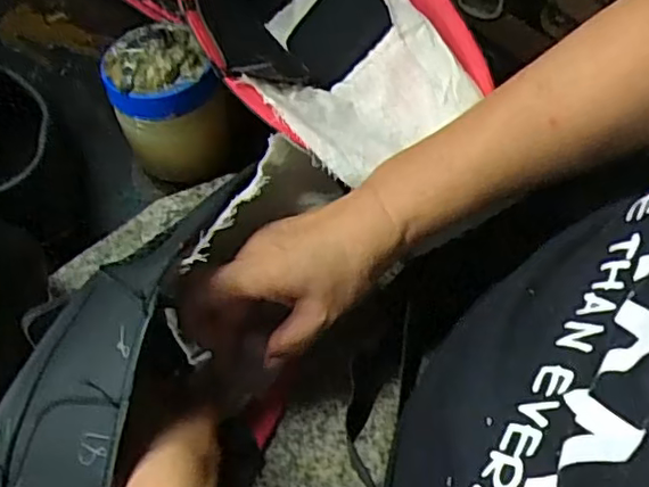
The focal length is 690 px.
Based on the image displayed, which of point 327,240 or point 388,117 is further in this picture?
point 388,117

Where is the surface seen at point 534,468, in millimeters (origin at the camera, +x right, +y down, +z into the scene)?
(71, 76, 231)

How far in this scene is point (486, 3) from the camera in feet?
4.223

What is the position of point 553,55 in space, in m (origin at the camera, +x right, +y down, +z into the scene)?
(0.113, -0.093, 0.339)

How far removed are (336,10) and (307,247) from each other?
21.1 cm

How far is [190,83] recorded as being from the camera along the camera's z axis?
44.1 cm

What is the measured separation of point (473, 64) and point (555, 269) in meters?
0.154

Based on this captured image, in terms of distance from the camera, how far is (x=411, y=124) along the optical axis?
0.439 metres

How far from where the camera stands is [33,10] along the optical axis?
0.615m

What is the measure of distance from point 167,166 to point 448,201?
238 mm

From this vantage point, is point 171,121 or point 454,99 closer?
point 454,99

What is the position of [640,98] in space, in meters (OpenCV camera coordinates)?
(0.148, -0.068, 0.321)

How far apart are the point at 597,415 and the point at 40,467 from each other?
25.2 cm

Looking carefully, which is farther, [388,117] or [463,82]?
[388,117]

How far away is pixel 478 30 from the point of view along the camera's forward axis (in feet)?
4.319

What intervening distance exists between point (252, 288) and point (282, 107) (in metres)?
0.132

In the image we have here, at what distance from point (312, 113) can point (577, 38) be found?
0.171 meters

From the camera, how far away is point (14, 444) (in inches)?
13.19

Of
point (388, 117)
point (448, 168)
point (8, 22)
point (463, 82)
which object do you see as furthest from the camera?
point (8, 22)

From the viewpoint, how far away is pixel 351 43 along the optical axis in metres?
0.483

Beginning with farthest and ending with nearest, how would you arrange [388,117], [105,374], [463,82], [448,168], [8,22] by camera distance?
[8,22] > [388,117] > [463,82] > [448,168] > [105,374]

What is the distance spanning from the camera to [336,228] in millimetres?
368

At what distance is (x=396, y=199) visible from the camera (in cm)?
36.2
